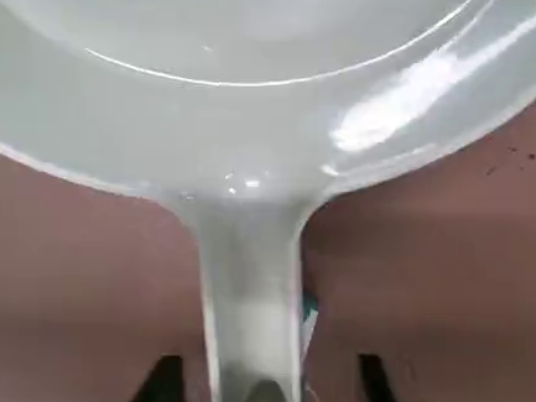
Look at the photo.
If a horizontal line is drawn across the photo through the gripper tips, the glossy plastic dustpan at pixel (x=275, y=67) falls above it.
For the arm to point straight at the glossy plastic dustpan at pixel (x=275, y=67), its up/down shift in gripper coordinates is 10 cm up.
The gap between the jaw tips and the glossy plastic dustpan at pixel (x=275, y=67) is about 11 cm.
